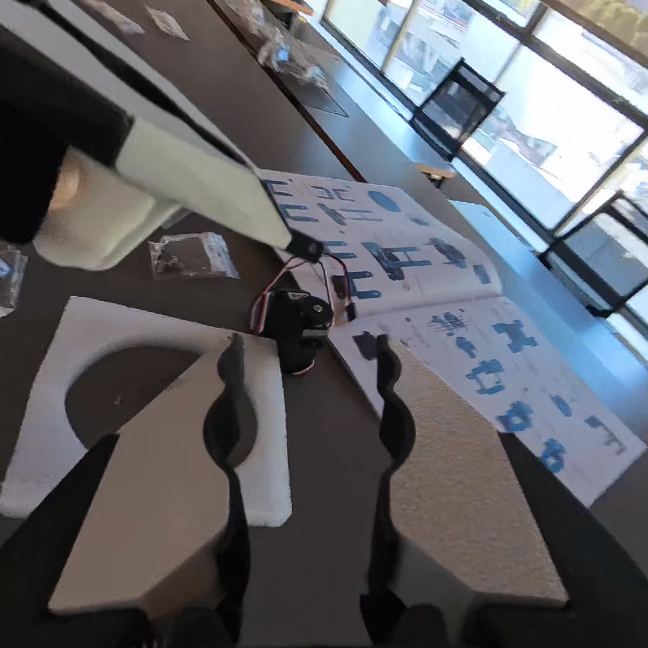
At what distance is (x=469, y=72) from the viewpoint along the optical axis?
109.81 inches

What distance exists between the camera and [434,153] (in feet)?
7.880

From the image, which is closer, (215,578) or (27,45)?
(215,578)

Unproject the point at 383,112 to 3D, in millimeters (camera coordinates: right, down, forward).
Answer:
(309, -1080, 2463)

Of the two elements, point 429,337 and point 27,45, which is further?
point 429,337

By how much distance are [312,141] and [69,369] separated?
18.48 inches

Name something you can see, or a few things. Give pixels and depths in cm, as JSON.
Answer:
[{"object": "servo", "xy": [298, 318], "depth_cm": 26.2}]

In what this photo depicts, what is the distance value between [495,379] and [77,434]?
32.4cm

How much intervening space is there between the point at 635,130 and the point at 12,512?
3842mm

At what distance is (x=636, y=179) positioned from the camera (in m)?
3.072

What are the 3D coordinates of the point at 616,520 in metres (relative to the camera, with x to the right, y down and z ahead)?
(0.224, 0.152, 0.323)

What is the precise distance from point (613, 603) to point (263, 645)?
0.156m

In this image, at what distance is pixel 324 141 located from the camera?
0.631 meters

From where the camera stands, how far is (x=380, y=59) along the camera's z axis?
4.733 metres

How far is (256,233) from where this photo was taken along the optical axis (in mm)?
156

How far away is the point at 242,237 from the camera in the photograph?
0.367 metres

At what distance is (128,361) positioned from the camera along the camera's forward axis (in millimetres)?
234

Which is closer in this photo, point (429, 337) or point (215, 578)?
point (215, 578)
